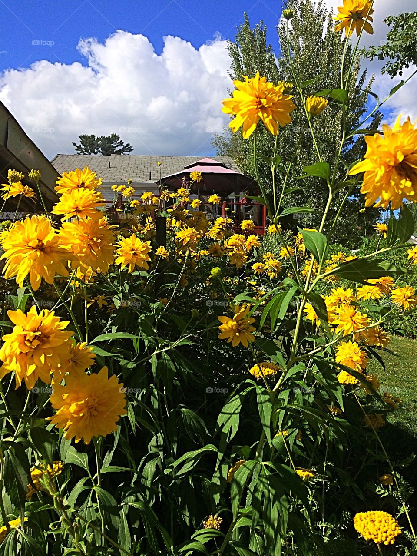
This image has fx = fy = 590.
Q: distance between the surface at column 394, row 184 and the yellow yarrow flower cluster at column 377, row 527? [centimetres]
Approx. 47.5 centimetres
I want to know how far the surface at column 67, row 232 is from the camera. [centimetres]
Approx. 83.0 centimetres
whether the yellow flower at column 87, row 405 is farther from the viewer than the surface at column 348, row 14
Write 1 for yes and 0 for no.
0
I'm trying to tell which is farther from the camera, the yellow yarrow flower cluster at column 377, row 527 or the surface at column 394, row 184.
The yellow yarrow flower cluster at column 377, row 527
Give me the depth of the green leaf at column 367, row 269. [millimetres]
Approx. 750 millimetres
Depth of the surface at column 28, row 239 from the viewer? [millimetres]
Approx. 761 millimetres
